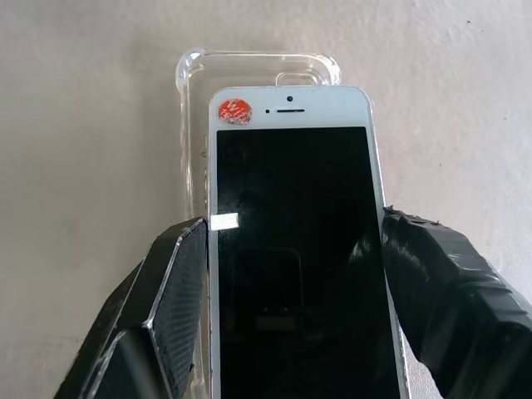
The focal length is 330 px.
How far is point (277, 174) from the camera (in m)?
0.10
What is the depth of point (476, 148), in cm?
13.7
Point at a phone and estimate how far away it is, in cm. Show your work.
Pixel: (281, 168)
Edges: (210, 244), (380, 241)
Size in the image = sqrt((380 - 210)**2 + (244 - 241)**2) = 170 px
Physical size ~ 5.2 cm
Depth = focal length * physical size / size in the image = 330 * 5.2 / 170 = 10.1 cm
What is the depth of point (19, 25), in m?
0.12
